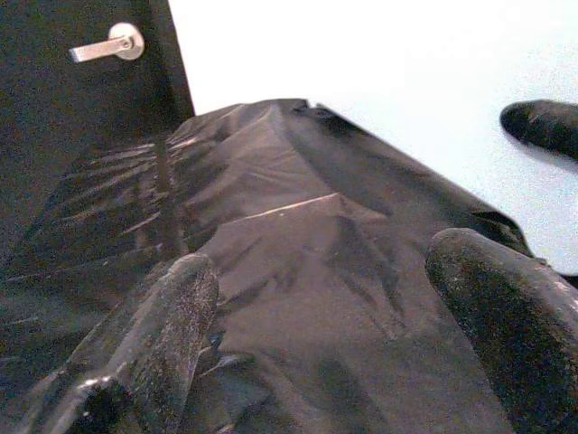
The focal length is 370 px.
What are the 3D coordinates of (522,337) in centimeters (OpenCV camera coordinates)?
(4.2, 2.3, 6.7)

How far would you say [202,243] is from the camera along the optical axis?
27.2 cm

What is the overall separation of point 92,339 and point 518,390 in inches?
3.11

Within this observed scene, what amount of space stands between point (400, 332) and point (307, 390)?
0.060m

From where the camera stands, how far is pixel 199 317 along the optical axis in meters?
0.088

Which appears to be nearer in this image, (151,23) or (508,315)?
(508,315)

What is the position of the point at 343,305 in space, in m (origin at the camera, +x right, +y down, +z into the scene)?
(0.029, 0.053, 0.219)

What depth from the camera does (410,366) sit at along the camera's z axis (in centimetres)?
18.4

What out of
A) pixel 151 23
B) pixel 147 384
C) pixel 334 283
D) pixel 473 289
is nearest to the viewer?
pixel 147 384

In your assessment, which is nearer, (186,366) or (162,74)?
(186,366)

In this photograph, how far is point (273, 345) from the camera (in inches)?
7.95

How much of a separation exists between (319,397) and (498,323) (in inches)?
4.89

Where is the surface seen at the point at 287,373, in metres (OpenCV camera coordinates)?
(-0.004, 0.081, 0.187)

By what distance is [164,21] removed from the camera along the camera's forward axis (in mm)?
612

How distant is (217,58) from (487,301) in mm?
705

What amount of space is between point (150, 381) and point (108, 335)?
0.036 feet

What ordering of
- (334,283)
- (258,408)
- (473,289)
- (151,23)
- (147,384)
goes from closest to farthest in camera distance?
(147,384) → (473,289) → (258,408) → (334,283) → (151,23)

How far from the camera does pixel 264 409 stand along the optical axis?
0.565 feet

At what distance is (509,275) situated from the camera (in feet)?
0.238

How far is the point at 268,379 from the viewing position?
18.5 cm

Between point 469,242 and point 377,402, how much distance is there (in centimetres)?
11.5

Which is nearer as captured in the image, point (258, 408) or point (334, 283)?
point (258, 408)

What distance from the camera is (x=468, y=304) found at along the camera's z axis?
0.086 meters
